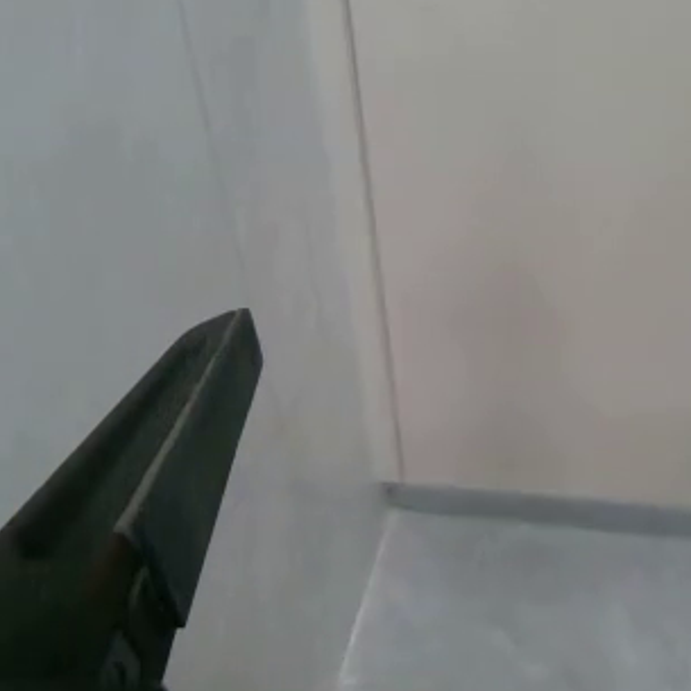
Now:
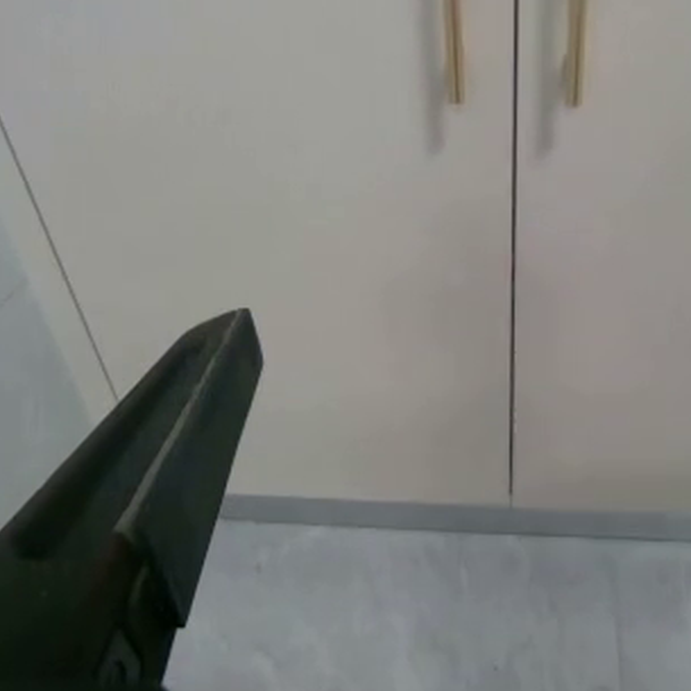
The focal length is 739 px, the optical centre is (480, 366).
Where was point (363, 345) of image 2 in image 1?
[625, 363]
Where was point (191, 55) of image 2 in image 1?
[542, 123]
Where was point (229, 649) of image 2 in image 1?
[471, 627]
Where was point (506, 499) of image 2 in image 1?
out of view
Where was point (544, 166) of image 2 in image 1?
out of view
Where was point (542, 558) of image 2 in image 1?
out of view
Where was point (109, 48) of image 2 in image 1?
[476, 117]
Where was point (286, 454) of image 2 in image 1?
[531, 456]
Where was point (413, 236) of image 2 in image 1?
out of view
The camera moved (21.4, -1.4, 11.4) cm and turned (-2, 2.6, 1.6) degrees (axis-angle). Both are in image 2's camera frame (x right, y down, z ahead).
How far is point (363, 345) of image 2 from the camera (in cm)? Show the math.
In image 1: (625, 363)
Lens distortion: small
Without the rotation = (625, 363) rotated by (2, -2.6, -1.6) degrees = (590, 334)
Shift in x = 590 - 363 = 227 px
Pixels from centre = 590 - 480 = 110 px
Depth = (focal length · move right - pixels from centre · move ahead) / shift = (739 · 21.4 - 110 · 11.4) / 227 = (15814.6 - 1254) / 227 = 14560.6 / 227 = 64.1 cm
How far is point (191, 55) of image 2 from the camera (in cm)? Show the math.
In image 1: (542, 123)
Lens distortion: small
Without the rotation = (542, 123) rotated by (2, -2.6, -1.6) degrees = (502, 94)
Shift in x = 502 - 191 = 311 px
Pixels from centre = 502 - 480 = 22 px
Depth = (focal length · move right - pixels from centre · move ahead) / shift = (739 · 21.4 - 22 · 11.4) / 311 = (15814.6 - 250.8) / 311 = 15563.8 / 311 = 50.0 cm
